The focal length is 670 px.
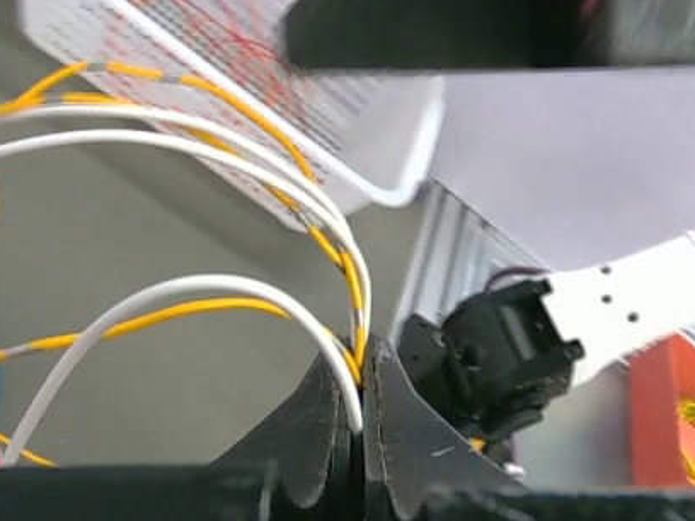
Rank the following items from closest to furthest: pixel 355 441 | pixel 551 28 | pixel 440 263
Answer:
pixel 355 441
pixel 551 28
pixel 440 263

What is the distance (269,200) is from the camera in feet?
1.810

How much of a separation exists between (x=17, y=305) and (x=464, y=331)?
27.3cm

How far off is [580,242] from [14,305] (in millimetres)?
596

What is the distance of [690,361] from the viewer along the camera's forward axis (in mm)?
726

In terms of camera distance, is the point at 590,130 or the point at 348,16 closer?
the point at 348,16

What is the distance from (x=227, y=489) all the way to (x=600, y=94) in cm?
69.3

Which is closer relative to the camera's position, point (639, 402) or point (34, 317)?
point (34, 317)

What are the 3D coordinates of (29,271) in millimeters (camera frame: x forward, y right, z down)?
(406, -194, 7)

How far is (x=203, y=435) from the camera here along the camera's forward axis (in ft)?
1.354

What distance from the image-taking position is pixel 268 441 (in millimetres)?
89

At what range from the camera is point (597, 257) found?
76.7 cm

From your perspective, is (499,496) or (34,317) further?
(34,317)

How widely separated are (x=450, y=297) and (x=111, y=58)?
36.6 cm

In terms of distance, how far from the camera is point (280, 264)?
536mm

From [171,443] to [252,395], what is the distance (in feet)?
0.230

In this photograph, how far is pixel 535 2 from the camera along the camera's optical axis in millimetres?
185

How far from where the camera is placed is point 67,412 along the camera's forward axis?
0.372 meters

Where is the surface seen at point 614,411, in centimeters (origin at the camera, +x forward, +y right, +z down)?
(70.1, 28.4, 16.0)

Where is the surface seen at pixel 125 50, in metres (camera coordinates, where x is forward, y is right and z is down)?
(0.476, -0.158, -0.150)

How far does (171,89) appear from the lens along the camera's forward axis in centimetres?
49.1

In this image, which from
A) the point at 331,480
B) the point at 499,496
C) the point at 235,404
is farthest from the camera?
the point at 235,404

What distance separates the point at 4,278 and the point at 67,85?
0.610 feet
